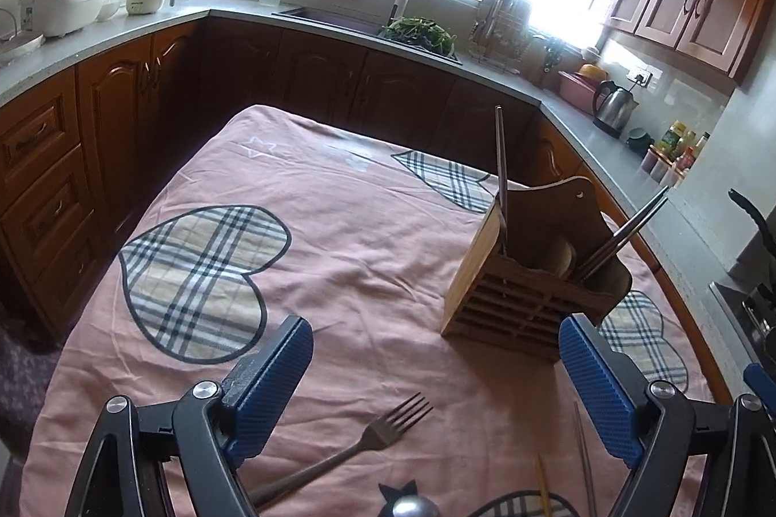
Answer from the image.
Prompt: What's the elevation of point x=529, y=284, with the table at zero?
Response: 9.5 cm.

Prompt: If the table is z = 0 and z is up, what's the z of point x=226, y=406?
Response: 18.5 cm.

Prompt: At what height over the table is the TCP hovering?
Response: 17.2 cm.

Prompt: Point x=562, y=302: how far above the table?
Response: 8.8 cm.

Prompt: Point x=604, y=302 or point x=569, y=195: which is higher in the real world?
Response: Point x=569, y=195.

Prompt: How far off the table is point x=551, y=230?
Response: 12.1 cm.

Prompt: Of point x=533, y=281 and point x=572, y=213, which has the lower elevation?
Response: Point x=533, y=281.

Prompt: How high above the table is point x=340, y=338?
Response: 0.0 cm.

